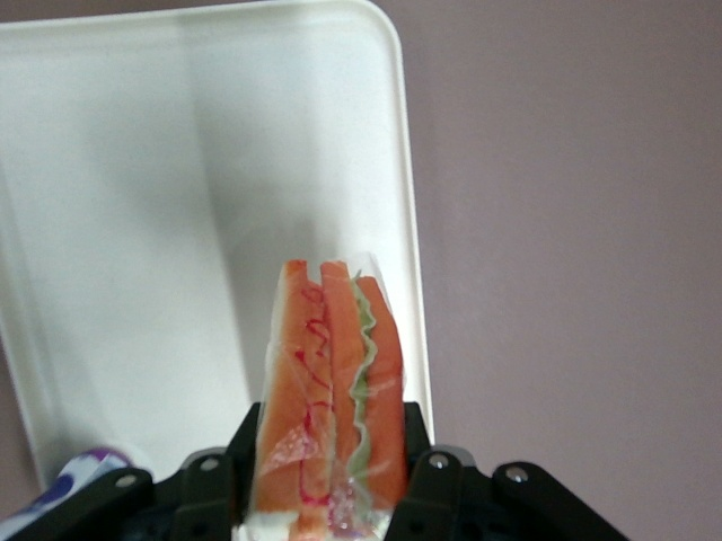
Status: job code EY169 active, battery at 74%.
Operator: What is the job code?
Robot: EY169
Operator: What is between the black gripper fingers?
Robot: an orange, red and green wrapped item
Operator: How far from the camera would you say the tray at (135, 225) is in cm? A rough figure will do.
Robot: Depth: 28 centimeters.
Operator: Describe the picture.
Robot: A black gripper holds a wrapped, sandwich-like item with orange, red and green colours over a white tray on a plain greyish-mauve surface.
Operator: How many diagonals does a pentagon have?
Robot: A pentagon has five diagonals.
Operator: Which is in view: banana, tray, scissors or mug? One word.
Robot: Tray
Operator: Let me know the depth of the sandwich at (329, 373). [cm] A rough figure will do.
Robot: The depth is 14 centimeters.
